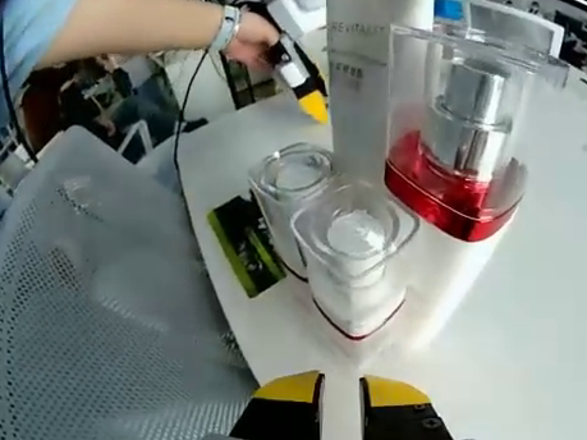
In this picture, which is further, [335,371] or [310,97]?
[310,97]

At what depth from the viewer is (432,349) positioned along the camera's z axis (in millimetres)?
139

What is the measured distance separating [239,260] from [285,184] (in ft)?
0.481

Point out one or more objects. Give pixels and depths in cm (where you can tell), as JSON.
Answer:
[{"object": "grey mesh chair", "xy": [82, 315]}, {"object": "tall white tube", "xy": [370, 46], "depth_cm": 7.3}, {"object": "large red-based jar", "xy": [453, 123], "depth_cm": 5.1}, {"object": "small clear jar", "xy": [357, 248]}]

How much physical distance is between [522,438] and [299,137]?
380mm

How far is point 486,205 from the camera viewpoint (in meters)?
0.054

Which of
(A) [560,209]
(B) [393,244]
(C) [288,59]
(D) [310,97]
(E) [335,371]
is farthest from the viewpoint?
(D) [310,97]

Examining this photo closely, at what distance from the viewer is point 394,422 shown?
0.200 feet

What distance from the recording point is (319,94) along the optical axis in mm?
346

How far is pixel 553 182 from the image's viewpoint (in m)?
0.213

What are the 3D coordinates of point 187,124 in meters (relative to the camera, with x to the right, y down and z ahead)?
(-0.696, -0.616, 1.571)

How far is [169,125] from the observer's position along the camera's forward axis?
146.1cm

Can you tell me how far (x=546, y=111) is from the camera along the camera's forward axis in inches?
13.66

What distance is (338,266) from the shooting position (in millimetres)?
65

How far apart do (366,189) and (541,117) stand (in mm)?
551

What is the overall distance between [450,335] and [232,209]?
22.2 cm

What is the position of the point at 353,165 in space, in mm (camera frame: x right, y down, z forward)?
(25, -23, 111)

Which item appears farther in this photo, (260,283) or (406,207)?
(260,283)
